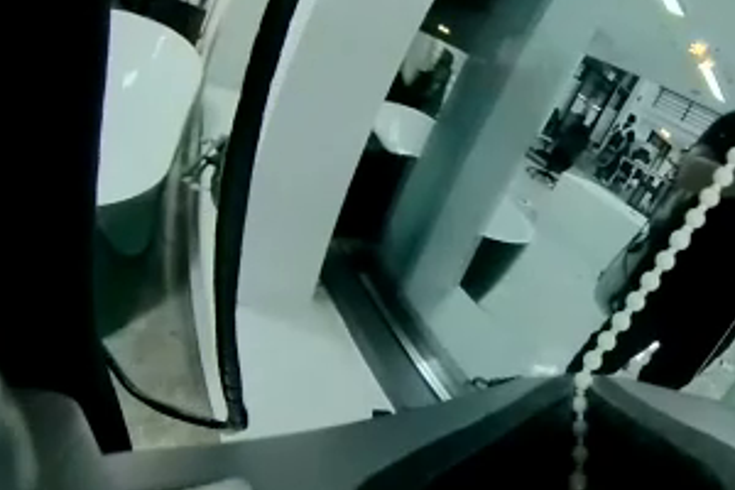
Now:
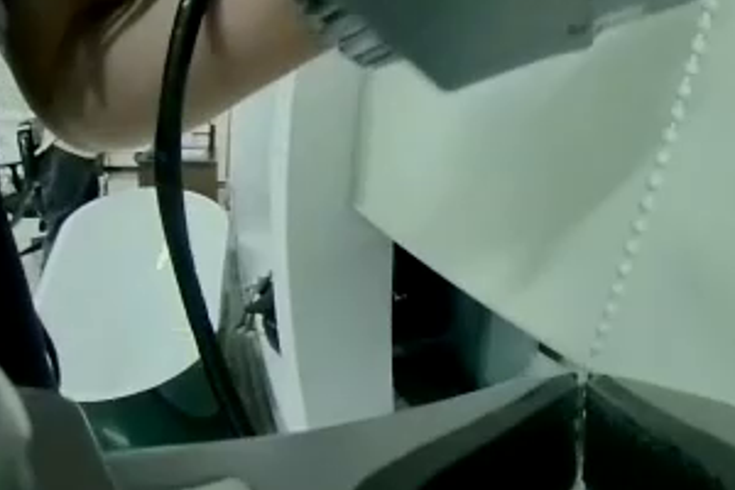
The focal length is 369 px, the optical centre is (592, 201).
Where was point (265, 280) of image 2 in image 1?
[225, 138]
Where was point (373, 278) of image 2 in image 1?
[337, 167]
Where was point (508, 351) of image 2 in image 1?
[433, 279]
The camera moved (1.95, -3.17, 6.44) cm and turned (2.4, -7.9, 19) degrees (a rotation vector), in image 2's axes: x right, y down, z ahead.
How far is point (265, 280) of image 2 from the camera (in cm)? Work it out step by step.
Same point in image 1: (225, 138)
Lens distortion: too large to triangulate
Depth by eye ~ 79.8 cm
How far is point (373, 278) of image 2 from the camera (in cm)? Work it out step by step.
Same point in image 1: (337, 167)
Lens distortion: too large to triangulate
Depth by eye ~ 60.1 cm
